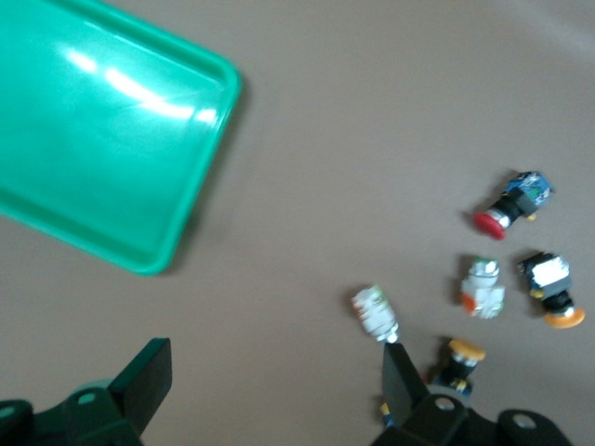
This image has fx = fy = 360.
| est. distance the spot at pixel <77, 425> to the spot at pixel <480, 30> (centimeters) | 46.6 |
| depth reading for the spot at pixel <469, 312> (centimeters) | 40.5 |
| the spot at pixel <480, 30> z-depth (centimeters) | 38.4 |
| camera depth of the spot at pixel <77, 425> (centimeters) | 9.4 |
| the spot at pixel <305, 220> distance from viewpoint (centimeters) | 41.4 |
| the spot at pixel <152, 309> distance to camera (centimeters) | 43.0 |
